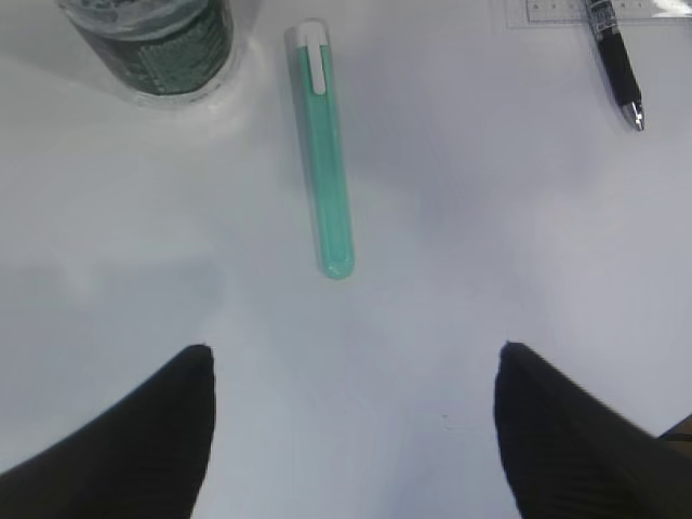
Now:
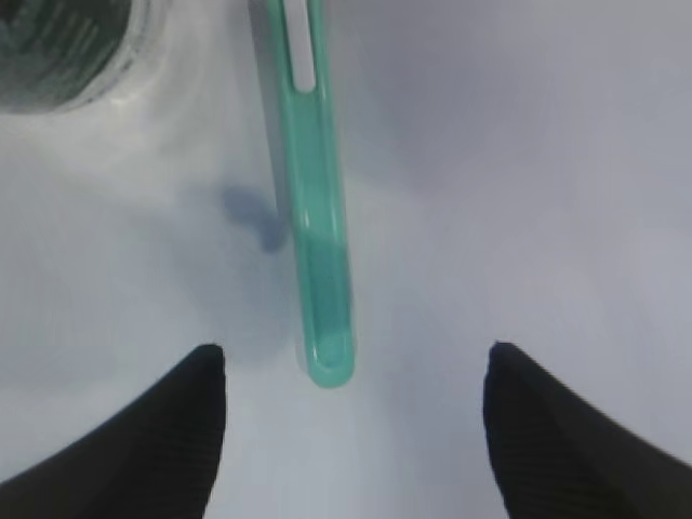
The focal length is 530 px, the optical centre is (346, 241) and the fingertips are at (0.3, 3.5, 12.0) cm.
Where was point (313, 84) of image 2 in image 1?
[324, 89]
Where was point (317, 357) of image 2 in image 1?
[329, 255]
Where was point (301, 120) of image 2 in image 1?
[316, 111]
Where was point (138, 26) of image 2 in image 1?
[229, 65]
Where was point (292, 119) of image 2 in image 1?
[312, 109]
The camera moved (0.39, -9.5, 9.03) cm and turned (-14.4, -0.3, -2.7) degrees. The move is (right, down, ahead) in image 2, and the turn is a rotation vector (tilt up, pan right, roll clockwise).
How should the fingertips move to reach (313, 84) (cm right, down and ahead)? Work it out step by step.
Same point in image 1: (324, 89)
Lens distortion: small
Corrected for the turn = (324, 89) rotated by (14.4, 0.3, 2.7) degrees = (336, -71)
Shift in y = -71 - 84 = -155 px
Pixels from centre = -71 - 241 = -312 px
Depth = (focal length * move down - pixels from centre * move ahead) / shift = (530 * (-9.5) - (-312) * 9.03) / (-155) = (-5035 - (-2817.36)) / (-155) = -2217.64 / (-155) = 14.3 cm
Right of the camera = (x - centre x) * depth / focal length = (313 - 346) * 14.3 / 530 = -0.9 cm
Down from the camera = (y - centre y) * depth / focal length = (84 - 241) * 14.3 / 530 = -4.2 cm
Offset = (right, down, depth) - fingertips = (-0.9, -4.2, 14.3) - (0.3, 3.5, 12.0) = (-1.2, -7.7, 2.3) cm
Between the fingers? no
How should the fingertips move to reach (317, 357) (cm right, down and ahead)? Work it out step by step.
Same point in image 1: (329, 255)
Lens distortion: small
Corrected for the turn = (329, 255) rotated by (14.4, 0.3, 2.7) degrees = (334, 119)
Shift in y = 119 - 357 = -238 px
Pixels from centre = 119 - 241 = -122 px
Depth = (focal length * move down - pixels from centre * move ahead) / shift = (530 * (-9.5) - (-122) * 9.03) / (-238) = (-5035 - (-1101.66)) / (-238) = -3933.34 / (-238) = 16.5 cm
Right of the camera = (x - centre x) * depth / focal length = (317 - 346) * 16.5 / 530 = -0.9 cm
Down from the camera = (y - centre y) * depth / focal length = (357 - 241) * 16.5 / 530 = 3.6 cm
Offset = (right, down, depth) - fingertips = (-0.9, 3.6, 16.5) - (0.3, 3.5, 12.0) = (-1.2, 0.1, 4.5) cm
Between the fingers? no
